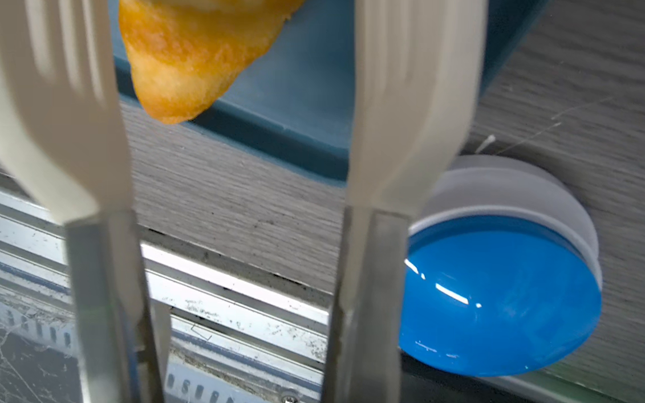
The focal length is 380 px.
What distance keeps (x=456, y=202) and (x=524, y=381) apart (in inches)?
4.94

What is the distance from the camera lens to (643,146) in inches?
6.04

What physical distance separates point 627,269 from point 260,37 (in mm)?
171

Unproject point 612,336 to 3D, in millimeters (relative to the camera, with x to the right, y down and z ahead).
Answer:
(124, 54, 205)

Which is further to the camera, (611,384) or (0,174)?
(611,384)

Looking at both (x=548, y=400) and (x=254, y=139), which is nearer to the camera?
(x=254, y=139)

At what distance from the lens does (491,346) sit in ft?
0.55

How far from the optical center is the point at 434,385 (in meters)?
0.22

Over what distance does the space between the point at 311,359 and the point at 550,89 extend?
0.572 ft

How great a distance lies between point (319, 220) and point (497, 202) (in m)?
0.07

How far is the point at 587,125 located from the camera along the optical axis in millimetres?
150

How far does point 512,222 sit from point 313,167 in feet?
0.22

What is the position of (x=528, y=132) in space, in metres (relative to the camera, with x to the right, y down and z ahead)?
(0.071, -0.024, 0.152)

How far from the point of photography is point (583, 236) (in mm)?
151

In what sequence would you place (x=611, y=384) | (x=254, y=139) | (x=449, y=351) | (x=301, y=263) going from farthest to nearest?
(x=611, y=384)
(x=301, y=263)
(x=449, y=351)
(x=254, y=139)

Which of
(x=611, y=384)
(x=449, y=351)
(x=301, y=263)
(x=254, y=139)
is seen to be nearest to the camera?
(x=254, y=139)

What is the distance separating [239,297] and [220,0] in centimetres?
16.3

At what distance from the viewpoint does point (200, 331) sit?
0.756 ft

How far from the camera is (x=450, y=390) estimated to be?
22.2cm

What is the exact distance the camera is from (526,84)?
0.14 metres

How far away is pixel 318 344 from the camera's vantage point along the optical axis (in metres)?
0.23

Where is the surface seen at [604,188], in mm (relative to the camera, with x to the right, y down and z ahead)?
(100, -6, 163)

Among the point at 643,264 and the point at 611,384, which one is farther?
the point at 611,384
